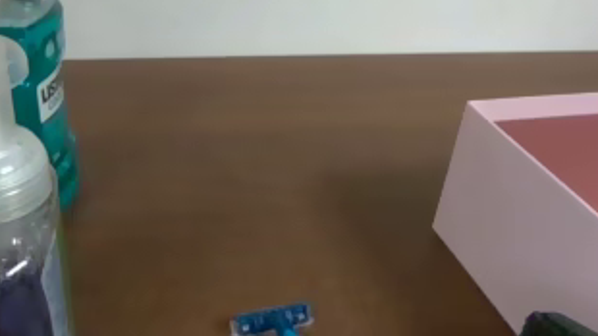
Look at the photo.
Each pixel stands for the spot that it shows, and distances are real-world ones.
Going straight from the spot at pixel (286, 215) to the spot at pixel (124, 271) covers 11.3 cm.
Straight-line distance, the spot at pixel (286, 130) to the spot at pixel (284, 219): 11.9 cm.
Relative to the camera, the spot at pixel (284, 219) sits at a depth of 41.0 cm.
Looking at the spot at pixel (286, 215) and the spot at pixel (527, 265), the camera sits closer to the spot at pixel (527, 265).
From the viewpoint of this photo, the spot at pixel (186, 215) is 40.2 cm away.
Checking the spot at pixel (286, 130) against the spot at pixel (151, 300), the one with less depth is the spot at pixel (151, 300).
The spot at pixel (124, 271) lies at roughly 35.3 cm from the camera.
